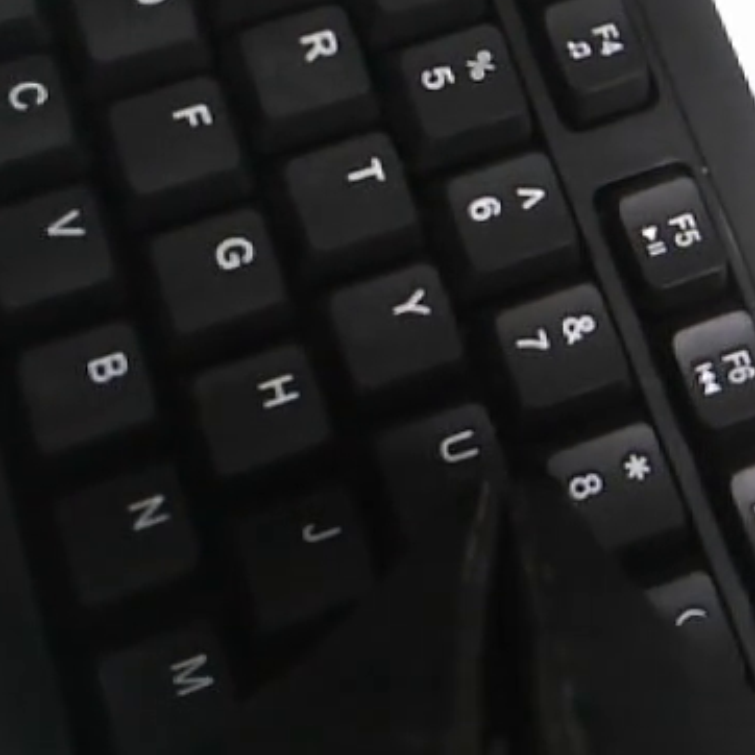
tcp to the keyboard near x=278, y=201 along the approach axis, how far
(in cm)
2.9 centimeters
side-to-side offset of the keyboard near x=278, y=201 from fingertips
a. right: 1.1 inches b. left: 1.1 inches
b.
